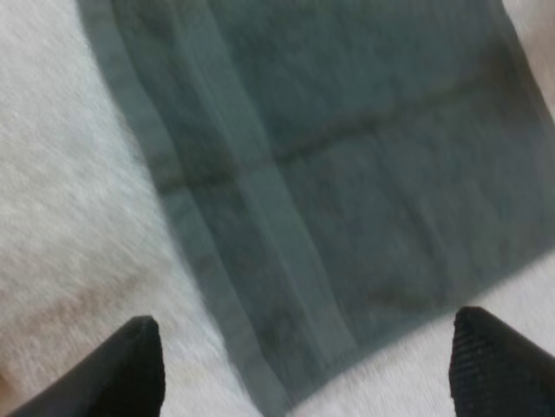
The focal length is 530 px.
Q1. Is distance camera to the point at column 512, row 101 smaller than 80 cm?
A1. Yes

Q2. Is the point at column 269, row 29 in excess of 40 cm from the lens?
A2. No

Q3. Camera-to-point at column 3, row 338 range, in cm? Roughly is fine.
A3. 26 cm

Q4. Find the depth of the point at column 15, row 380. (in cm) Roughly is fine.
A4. 26 cm

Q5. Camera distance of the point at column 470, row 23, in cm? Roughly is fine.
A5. 38 cm

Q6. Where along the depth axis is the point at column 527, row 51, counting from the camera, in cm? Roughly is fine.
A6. 40 cm

